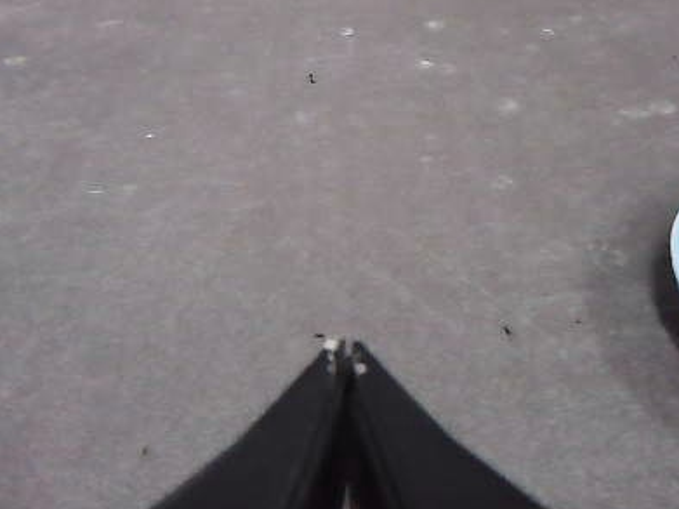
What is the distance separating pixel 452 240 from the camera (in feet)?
1.169

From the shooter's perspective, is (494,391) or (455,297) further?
(455,297)

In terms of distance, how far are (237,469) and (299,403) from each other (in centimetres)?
1.8

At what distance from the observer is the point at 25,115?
485mm

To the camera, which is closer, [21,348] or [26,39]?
[21,348]

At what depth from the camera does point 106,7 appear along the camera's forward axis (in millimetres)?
643

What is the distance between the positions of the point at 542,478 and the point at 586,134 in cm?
23.6

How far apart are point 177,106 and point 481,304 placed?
0.253m

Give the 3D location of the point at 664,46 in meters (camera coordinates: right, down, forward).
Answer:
(0.218, -0.140, 0.523)

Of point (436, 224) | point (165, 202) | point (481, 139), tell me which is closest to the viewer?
point (436, 224)

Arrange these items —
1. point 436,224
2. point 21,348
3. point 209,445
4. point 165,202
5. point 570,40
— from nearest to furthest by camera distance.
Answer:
point 209,445 → point 21,348 → point 436,224 → point 165,202 → point 570,40

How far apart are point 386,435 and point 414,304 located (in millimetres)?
225

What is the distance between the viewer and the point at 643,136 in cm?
42.6

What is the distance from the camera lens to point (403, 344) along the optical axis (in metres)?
0.303

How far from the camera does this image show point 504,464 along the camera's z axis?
0.844ft

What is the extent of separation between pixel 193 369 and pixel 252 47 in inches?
12.70

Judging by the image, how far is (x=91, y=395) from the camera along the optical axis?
29.1 cm

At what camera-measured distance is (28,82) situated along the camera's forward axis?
20.68 inches

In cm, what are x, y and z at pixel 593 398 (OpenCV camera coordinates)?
(8.8, 5.0, 27.7)

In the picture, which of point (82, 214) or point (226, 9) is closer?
point (82, 214)

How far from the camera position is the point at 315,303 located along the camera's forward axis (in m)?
0.326

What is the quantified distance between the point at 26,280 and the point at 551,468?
0.761 ft

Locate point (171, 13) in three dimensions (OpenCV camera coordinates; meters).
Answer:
(-0.136, -0.195, 0.627)
